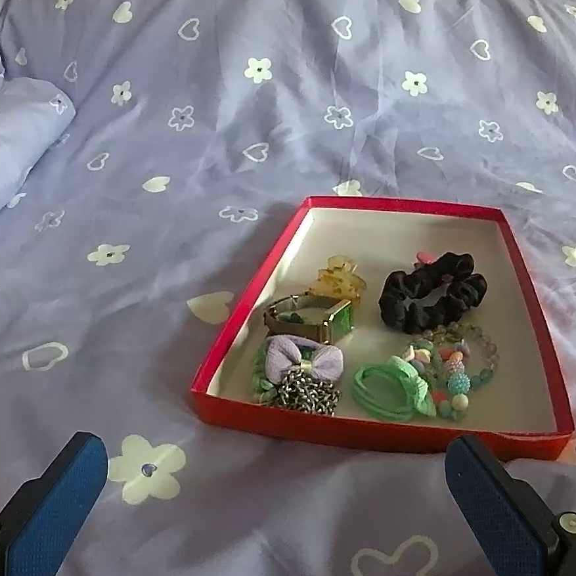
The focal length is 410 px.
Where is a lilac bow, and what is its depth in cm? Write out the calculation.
Location: (282, 349)
Edges: (264, 359), (343, 359)
Apparent span = 343 - 264 = 79 px
Actual span ~ 4.9 cm
Depth = focal length * actual span / apparent span = 410 * 4.9 / 79 = 25.4 cm
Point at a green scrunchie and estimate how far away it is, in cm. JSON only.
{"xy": [413, 397], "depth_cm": 21.5}
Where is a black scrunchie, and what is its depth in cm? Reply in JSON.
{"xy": [467, 288], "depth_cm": 27.1}
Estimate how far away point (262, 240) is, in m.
0.386
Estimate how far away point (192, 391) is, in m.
0.220
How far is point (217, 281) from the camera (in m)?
0.338
